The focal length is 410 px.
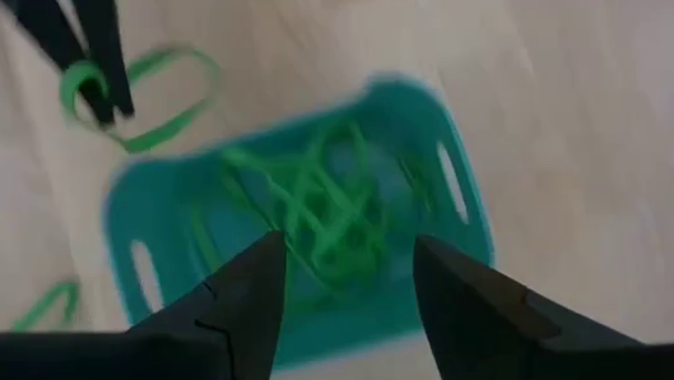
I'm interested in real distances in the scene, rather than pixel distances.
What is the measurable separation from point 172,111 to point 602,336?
8.93 inches

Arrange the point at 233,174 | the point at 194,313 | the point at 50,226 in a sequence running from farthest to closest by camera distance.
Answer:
the point at 50,226 > the point at 233,174 > the point at 194,313

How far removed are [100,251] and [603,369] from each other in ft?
0.83

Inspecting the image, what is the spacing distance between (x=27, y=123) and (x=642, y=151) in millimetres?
346

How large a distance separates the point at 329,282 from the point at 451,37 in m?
0.15

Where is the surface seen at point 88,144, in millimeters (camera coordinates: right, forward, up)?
(-147, 236, 27)

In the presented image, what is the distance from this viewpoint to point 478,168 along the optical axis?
0.737 ft

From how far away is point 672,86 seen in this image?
0.22m

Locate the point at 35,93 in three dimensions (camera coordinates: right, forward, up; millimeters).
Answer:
(-182, 237, 58)

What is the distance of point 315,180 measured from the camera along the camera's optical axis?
0.21 metres

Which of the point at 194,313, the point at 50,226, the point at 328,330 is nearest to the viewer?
the point at 194,313

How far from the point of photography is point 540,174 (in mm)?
223

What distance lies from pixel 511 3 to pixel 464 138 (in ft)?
0.25

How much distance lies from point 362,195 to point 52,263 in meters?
0.19

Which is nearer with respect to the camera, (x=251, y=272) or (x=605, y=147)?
(x=251, y=272)

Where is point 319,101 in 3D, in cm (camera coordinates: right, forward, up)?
(-1.0, 22.9, 4.9)

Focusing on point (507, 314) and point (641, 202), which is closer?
point (507, 314)

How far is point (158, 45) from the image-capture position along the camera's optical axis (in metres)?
0.23

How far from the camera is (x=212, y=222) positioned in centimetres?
22.9

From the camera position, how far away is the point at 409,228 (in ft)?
0.72

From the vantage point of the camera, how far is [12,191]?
23.9 centimetres

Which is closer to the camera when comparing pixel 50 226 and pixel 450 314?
pixel 450 314

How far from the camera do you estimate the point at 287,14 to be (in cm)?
22.9
